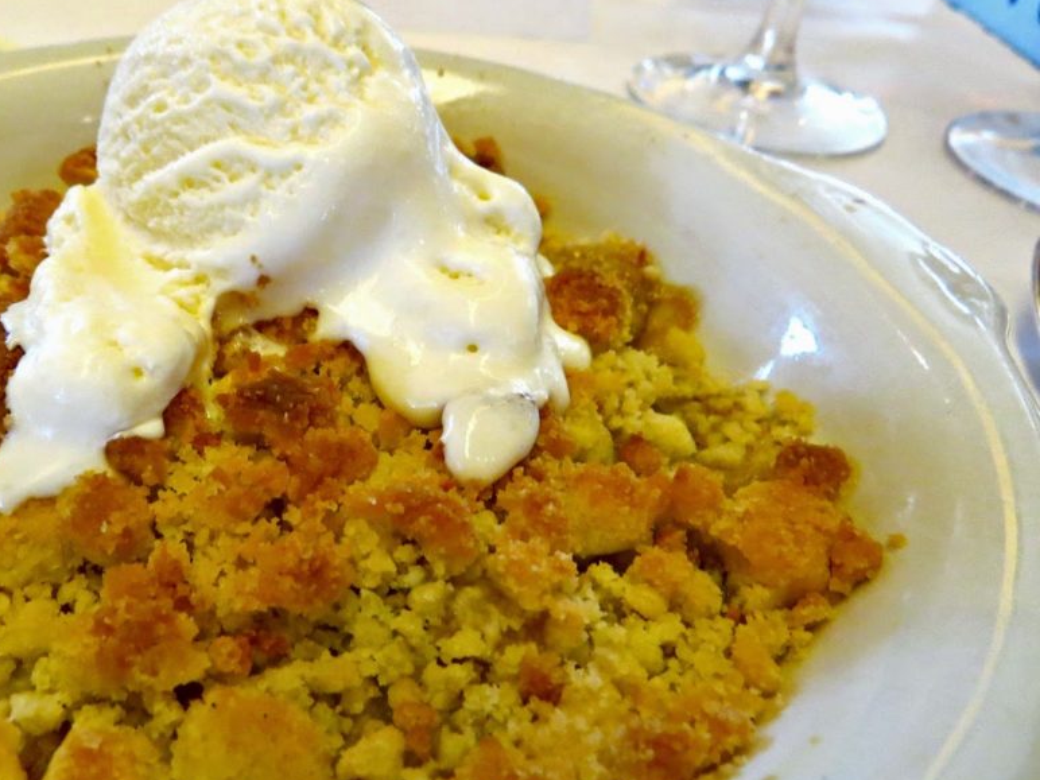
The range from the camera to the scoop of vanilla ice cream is 9.1 inches.
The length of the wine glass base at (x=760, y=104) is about 2.6 inches.
